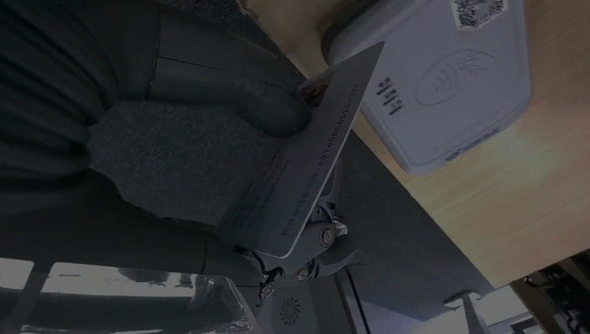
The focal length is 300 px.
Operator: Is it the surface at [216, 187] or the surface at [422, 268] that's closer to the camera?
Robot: the surface at [216, 187]
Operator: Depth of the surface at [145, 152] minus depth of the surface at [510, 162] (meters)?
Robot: ~0.776 m
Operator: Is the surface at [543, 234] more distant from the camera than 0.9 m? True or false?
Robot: false
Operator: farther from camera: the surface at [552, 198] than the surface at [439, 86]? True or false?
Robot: true
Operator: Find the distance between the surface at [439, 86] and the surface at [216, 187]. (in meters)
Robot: ~1.162 m
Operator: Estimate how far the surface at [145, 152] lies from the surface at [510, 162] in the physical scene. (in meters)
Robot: ~1.053 m
